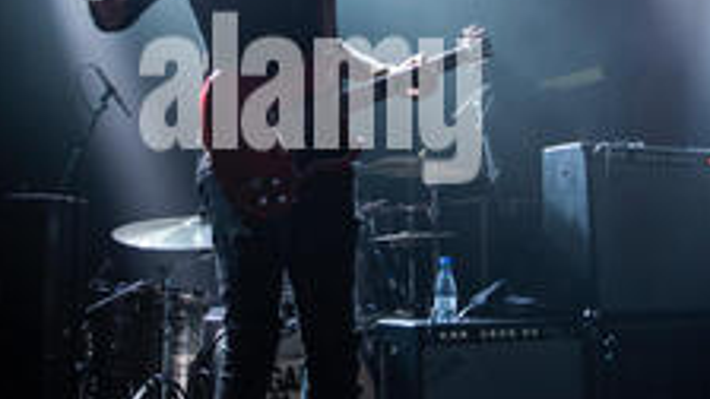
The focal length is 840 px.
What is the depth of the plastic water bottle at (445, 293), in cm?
364.1
